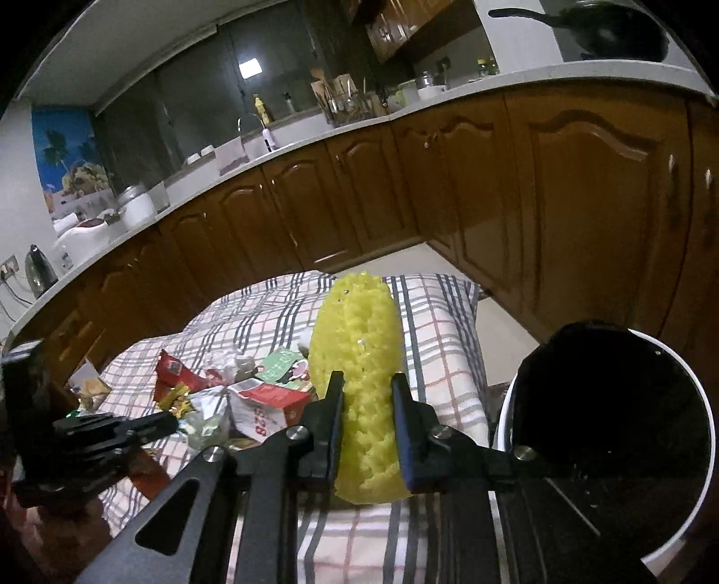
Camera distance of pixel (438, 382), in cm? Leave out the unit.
22.5
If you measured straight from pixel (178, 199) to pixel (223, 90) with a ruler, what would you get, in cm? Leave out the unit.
91.0
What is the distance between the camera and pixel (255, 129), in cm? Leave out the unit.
146.9
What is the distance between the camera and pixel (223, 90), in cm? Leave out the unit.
138.5
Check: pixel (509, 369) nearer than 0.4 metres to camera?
nope
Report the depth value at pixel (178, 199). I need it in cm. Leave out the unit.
160.5
